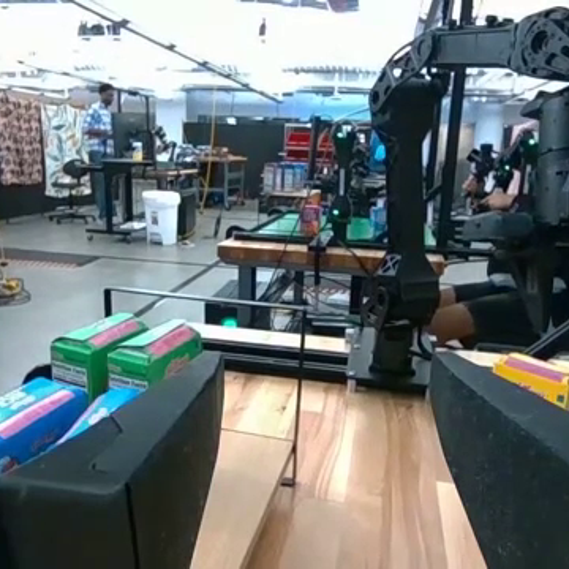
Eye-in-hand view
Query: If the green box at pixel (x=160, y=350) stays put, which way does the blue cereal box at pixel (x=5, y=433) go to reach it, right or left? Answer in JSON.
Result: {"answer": "right"}
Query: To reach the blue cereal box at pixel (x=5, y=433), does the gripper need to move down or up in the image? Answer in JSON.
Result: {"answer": "down"}
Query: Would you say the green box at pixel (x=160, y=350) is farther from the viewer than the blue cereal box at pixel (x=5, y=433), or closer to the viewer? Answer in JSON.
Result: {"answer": "farther"}
